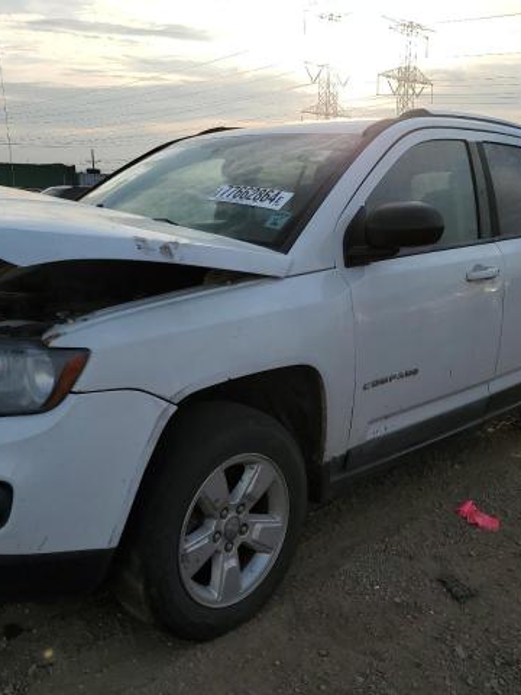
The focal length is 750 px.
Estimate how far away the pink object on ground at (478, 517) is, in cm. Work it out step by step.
Edges: (460, 504), (496, 530)
True size ≈ 20.9 cm
Size in pixels = √((496 - 460)² + (530 - 504)²) = 44 px
Distance = focal length · true size / size in pixels = 750 · 20.9 / 44 = 356.2 cm
